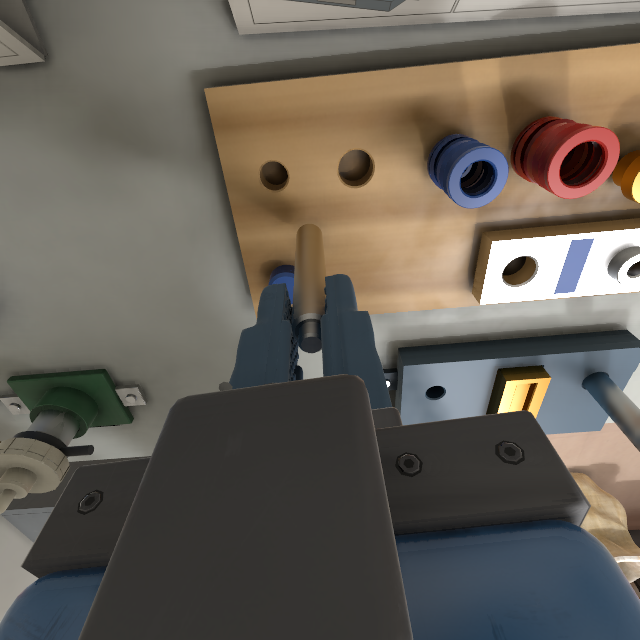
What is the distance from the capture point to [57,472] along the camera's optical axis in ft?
0.94

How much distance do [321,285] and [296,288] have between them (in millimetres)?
11

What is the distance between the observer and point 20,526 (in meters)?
0.88

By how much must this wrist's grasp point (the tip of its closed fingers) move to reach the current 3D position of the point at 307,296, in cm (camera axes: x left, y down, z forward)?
(0.1, -0.4, -0.8)

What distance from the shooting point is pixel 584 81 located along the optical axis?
0.20m

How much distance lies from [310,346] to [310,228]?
98 mm

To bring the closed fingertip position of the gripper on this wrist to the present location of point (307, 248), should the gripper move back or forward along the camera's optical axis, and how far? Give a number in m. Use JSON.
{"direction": "forward", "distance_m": 0.031}

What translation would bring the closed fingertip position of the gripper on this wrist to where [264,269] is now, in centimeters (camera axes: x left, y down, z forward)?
(3.5, -3.0, 9.9)

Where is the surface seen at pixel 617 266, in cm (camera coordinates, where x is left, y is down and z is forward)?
(-19.3, -3.5, 23.5)

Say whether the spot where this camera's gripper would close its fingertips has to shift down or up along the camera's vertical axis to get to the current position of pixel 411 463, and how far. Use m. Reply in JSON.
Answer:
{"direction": "down", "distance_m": 0.032}

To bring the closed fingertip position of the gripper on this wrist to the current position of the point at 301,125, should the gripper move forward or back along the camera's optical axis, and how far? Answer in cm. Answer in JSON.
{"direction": "forward", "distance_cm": 4.8}

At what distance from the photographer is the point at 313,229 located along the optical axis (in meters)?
0.21

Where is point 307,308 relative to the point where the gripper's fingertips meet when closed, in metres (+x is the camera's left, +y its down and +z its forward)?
(0.001, 0.001, -0.016)

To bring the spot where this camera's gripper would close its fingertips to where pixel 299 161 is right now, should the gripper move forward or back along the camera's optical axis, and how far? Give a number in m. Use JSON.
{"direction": "forward", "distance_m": 0.058}

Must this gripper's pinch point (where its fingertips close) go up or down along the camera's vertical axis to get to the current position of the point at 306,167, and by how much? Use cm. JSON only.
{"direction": "up", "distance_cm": 8.6}

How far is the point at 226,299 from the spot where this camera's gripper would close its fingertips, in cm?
15.2

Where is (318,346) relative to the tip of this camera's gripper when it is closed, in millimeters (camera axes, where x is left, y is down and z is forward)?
(-3, 16, -21)

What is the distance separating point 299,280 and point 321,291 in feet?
0.05

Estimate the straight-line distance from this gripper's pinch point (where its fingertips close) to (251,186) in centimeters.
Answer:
10.8

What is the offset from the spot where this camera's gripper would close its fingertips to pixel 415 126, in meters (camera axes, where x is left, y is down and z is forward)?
(-0.058, -0.105, 0.049)
